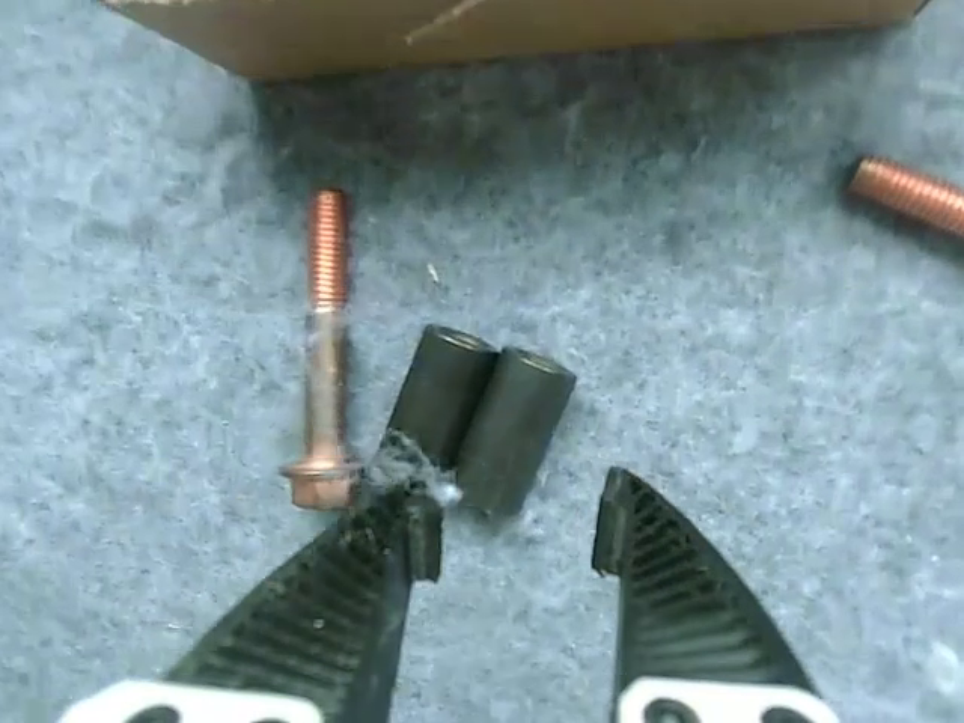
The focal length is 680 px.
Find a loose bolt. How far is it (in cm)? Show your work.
Position in the image: (324, 362)
Edges: (317, 509), (348, 220)
Apparent span = √((348 - 317)² + (509 - 220)²) = 291 px
True span ≈ 6.8 cm
Distance = focal length × true span / apparent span = 680 × 6.8 / 291 = 15.9 cm
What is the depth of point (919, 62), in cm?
13.6
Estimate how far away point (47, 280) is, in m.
0.186
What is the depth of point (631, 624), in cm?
8.6
